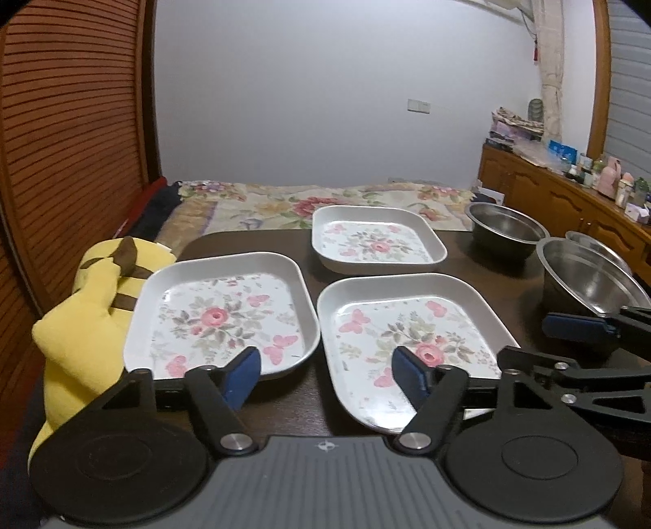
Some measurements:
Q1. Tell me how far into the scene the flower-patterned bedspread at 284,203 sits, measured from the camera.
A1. ~1.192 metres

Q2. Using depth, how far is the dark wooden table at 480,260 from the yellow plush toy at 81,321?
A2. ~0.520 metres

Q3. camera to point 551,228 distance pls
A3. ~1.373 metres

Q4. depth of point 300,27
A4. ~1.432 metres

